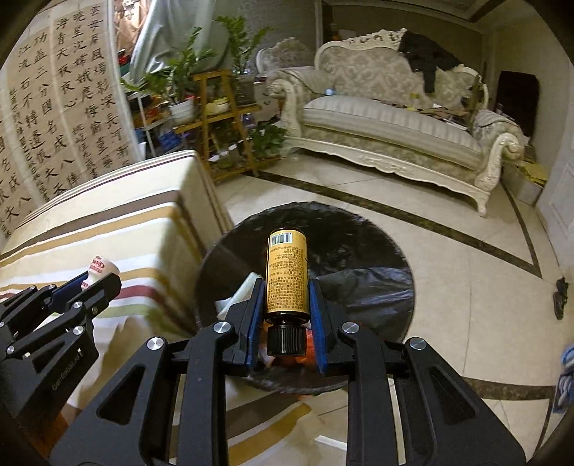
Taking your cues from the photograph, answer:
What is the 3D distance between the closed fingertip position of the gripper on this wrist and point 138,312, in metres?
0.131

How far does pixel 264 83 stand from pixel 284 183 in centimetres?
84.0

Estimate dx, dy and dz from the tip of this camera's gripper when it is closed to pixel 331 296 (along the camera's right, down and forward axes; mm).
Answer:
(56, 49, 149)

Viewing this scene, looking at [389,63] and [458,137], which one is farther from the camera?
[389,63]

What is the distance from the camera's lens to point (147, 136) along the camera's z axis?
1105mm

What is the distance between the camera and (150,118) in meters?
1.100

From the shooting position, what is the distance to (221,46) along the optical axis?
1.156 meters

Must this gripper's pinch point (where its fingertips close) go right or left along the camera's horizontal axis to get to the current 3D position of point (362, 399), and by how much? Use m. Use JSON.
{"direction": "right", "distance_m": 0.019}

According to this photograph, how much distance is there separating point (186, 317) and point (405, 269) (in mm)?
267

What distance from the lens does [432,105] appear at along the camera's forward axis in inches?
51.23

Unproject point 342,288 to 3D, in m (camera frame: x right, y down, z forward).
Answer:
(0.071, 0.074, 0.275)

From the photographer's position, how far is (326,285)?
0.287 meters

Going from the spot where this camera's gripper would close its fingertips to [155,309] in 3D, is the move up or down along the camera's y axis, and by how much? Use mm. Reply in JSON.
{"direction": "down", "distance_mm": 32}

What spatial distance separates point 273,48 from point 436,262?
10.696 ft

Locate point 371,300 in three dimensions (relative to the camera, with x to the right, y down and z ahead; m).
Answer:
(0.099, 0.082, 0.243)

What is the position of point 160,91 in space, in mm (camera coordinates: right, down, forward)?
(-756, -828, 953)

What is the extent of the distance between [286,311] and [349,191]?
52.35 inches

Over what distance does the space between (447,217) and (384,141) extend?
2.067 feet

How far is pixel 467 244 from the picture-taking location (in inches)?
37.61

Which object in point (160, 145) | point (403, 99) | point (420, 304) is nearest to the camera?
point (420, 304)

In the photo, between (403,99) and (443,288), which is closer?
(443,288)

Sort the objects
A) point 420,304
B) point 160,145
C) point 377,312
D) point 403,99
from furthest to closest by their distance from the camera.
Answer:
point 403,99 > point 160,145 > point 420,304 > point 377,312

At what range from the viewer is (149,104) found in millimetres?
1163

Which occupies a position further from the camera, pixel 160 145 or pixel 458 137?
pixel 160 145

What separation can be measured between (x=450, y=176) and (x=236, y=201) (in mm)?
1398

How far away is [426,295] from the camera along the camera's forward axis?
78.2cm

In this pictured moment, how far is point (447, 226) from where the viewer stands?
1.070 m
